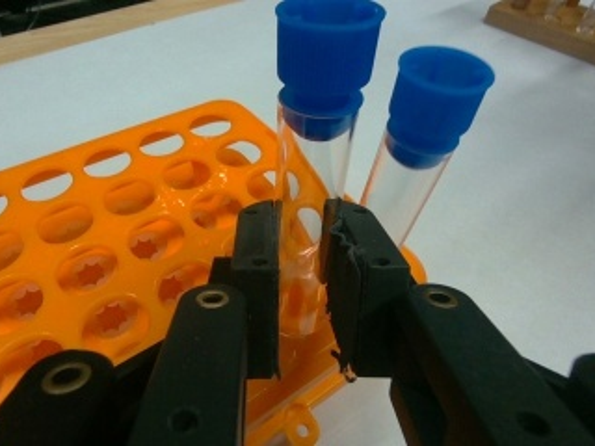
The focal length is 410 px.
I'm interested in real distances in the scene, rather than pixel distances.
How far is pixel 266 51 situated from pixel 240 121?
17.0 cm

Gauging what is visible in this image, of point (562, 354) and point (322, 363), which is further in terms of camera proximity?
point (562, 354)

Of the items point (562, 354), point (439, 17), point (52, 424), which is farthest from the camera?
point (439, 17)

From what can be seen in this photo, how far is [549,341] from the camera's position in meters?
0.171

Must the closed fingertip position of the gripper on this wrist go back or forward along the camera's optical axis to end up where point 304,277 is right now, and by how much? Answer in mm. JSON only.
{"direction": "back", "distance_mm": 26}

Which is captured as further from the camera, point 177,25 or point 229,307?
point 177,25

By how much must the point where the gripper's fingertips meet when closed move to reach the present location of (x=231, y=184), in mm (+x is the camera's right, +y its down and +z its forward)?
(-24, -22, 33)

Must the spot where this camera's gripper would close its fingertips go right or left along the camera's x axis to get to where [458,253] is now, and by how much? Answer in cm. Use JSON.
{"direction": "right", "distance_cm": 7.5}

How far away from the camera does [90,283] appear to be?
0.395 ft

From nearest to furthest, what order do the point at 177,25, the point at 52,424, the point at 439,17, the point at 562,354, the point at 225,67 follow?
the point at 52,424 → the point at 562,354 → the point at 225,67 → the point at 177,25 → the point at 439,17

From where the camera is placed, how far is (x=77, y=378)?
0.191ft

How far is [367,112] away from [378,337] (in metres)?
0.219

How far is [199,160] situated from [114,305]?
0.065 metres

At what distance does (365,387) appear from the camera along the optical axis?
15.1 centimetres

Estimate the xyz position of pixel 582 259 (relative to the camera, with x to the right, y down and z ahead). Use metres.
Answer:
(0.135, 0.017, 0.202)

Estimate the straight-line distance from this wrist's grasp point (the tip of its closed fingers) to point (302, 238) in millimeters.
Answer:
33

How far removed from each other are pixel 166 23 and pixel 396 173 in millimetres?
325

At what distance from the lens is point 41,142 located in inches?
8.84

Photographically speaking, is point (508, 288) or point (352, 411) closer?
point (352, 411)

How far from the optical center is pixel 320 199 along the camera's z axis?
76 millimetres

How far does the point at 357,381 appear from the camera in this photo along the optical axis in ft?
0.497

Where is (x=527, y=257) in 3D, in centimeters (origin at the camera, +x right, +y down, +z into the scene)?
(10.8, 1.6, 20.0)

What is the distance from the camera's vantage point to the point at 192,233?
0.425 ft

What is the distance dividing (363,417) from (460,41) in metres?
0.321

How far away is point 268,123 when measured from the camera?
25.4 cm

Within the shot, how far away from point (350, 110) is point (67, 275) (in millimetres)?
100

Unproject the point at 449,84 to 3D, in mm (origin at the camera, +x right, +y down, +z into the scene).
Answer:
(26, -24, 73)
